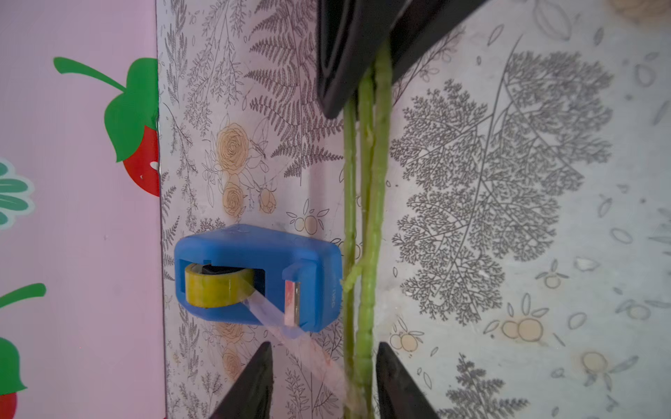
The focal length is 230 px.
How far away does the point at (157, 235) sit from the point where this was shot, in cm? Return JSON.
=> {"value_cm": 27.1}
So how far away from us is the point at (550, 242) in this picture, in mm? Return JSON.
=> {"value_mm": 104}
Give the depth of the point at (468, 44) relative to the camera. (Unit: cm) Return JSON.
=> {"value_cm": 11.3}
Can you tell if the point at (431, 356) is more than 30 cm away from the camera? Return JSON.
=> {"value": false}
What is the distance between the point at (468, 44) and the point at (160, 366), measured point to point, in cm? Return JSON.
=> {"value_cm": 39.4}
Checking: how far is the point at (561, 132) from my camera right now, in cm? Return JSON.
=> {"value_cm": 10.0}
